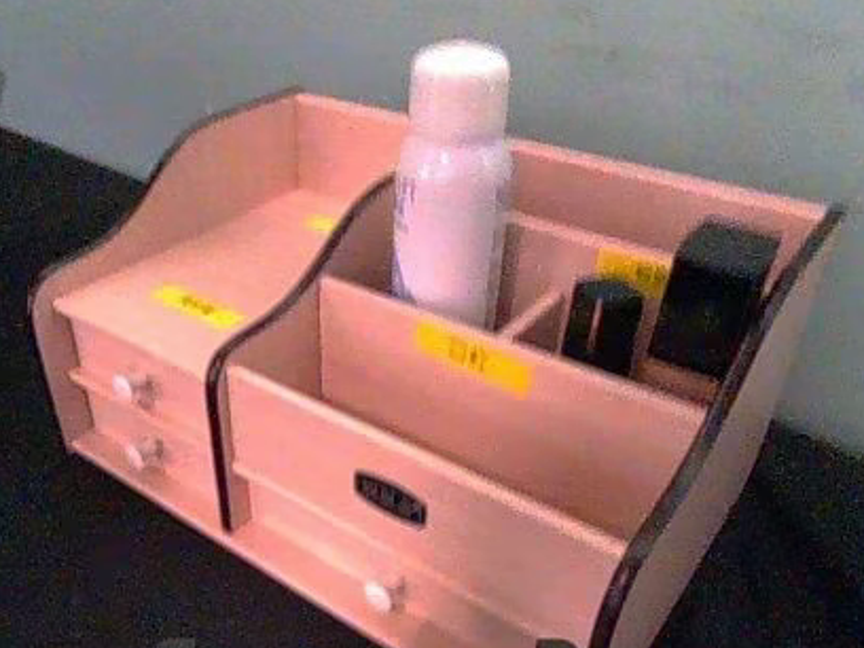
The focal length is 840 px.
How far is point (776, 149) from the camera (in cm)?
38.5
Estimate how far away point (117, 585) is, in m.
0.347
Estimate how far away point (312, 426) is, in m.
0.299
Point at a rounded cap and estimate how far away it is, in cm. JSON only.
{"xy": [462, 77], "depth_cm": 28.5}
